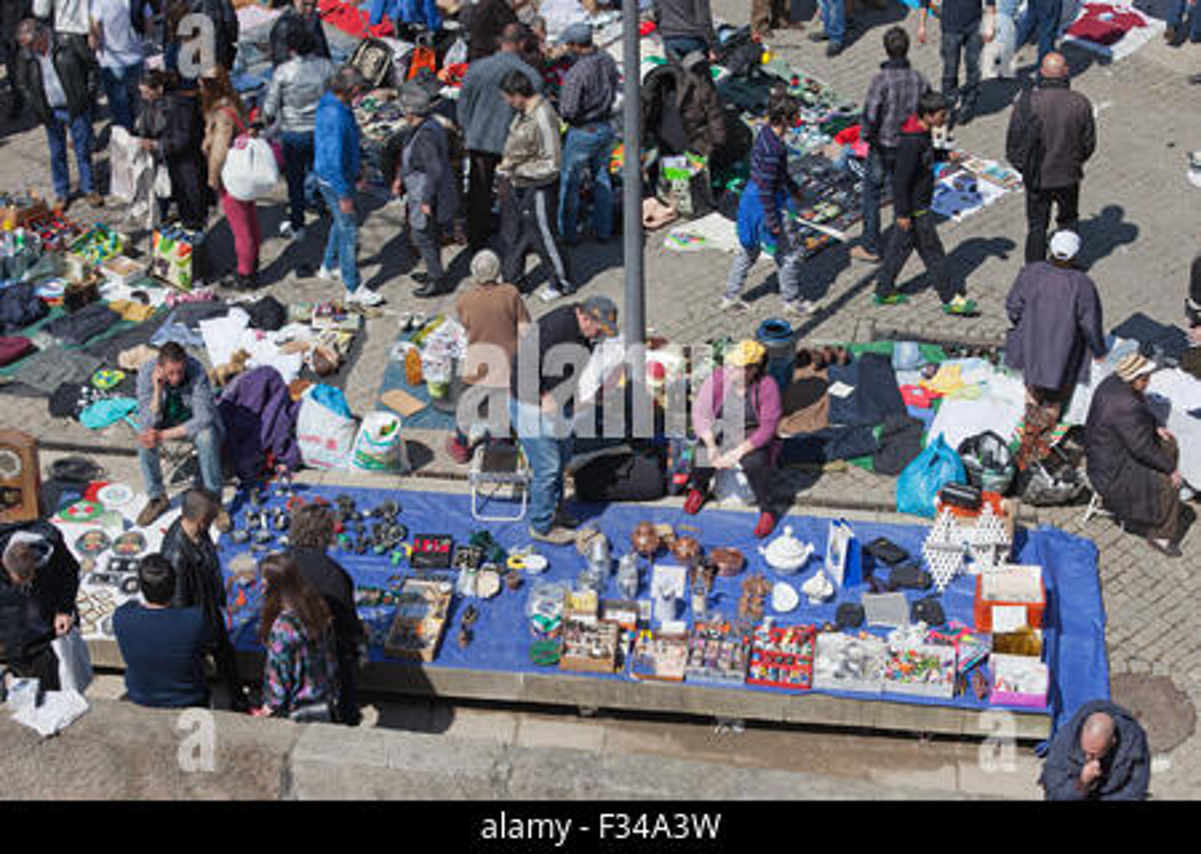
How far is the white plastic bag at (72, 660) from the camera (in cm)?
936.7
